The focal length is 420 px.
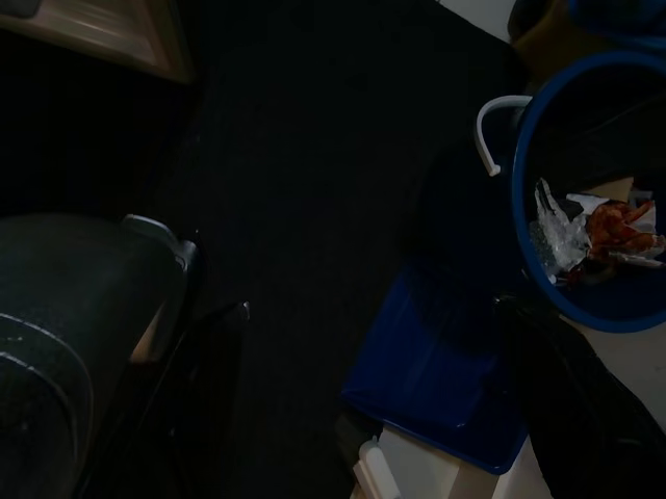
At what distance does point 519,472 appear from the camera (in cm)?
43.5

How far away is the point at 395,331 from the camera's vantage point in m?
0.495

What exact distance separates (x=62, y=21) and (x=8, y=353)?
37.9 centimetres

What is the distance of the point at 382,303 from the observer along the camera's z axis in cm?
49.5

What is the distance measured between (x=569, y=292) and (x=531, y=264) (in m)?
0.128

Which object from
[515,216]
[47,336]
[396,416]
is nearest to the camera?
[47,336]

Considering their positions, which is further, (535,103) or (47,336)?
(535,103)

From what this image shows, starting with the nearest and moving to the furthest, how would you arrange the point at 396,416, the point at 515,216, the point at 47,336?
the point at 47,336
the point at 515,216
the point at 396,416

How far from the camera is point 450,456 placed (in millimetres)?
504

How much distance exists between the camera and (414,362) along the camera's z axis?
49.7cm

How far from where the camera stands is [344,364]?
19.14 inches

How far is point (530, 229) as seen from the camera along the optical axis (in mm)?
345

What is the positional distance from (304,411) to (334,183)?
0.263 m

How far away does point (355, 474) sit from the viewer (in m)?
0.457

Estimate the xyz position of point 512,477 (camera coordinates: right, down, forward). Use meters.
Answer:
(0.186, 0.247, 0.440)

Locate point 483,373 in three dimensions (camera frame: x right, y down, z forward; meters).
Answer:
(0.182, 0.160, 0.514)

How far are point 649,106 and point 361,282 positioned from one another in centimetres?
31.1

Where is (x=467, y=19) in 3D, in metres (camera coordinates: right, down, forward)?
(0.164, -0.278, 0.521)

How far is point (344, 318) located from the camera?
48.8 cm

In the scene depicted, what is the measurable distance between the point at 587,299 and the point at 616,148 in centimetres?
13.7

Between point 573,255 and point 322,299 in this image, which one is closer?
point 573,255

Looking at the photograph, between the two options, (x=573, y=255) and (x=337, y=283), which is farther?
(x=337, y=283)

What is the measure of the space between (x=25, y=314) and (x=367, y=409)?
0.404 metres
